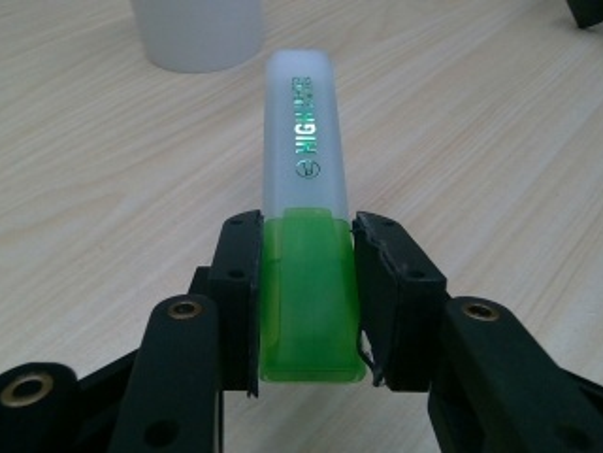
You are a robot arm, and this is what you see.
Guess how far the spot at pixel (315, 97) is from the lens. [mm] approximately 142 mm
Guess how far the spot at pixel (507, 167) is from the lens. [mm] approximately 205 mm
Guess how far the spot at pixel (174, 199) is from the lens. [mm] approximately 187 mm
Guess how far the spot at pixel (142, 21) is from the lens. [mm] approximately 243 mm
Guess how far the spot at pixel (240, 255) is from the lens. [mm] approximately 83 mm
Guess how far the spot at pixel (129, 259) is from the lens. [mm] approximately 166 mm
